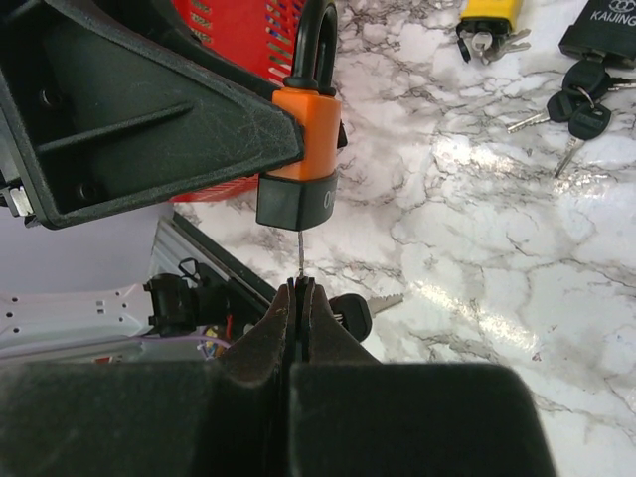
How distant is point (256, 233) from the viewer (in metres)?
0.61

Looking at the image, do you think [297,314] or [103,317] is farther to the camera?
[103,317]

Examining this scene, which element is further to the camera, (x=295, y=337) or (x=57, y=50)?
(x=57, y=50)

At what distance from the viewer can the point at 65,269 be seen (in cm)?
74.9

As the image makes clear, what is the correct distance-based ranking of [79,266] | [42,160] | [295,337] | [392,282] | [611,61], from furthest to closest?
1. [79,266]
2. [392,282]
3. [611,61]
4. [42,160]
5. [295,337]

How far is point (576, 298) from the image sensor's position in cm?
32.4

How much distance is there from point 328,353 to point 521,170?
34.1 centimetres

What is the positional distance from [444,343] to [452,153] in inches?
7.72

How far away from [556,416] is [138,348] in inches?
33.00

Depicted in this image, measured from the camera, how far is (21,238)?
677 millimetres

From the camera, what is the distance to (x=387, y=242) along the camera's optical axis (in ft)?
1.48

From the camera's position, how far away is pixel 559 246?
1.095ft

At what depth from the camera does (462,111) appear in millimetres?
395

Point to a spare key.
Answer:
[360,310]

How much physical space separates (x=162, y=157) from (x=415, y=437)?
114 mm

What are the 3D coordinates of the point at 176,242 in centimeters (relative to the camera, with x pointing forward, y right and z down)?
(78.8, -29.2, 0.5)

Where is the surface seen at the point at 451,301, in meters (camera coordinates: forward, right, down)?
(0.398, 0.134, 0.062)

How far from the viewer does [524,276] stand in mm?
353
